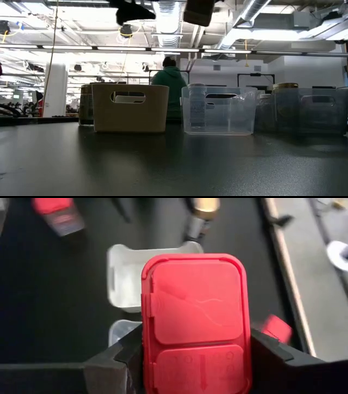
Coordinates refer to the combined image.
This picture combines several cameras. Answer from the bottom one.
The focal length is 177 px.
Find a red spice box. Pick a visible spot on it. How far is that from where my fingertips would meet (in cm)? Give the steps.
Where the fingertips would meet: at (193, 326), depth ≈ 10.9 cm
Red spice box: at (196, 323), depth ≈ 7.6 cm
Forward = object depth - fingertip depth = 7.6 - 10.9 = -3.3 cm
Right of the fingertips ≈ -0.2 cm
Down from the fingertips ≈ -0.7 cm
Straight-line distance = sqrt(forward^2 + right^2 + down^2) = sqrt((-3.3)^2 + (-0.2)^2 + (-0.7)^2) = 3.4 cm
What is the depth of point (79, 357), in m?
0.367
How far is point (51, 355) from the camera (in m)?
0.363
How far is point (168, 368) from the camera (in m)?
0.073
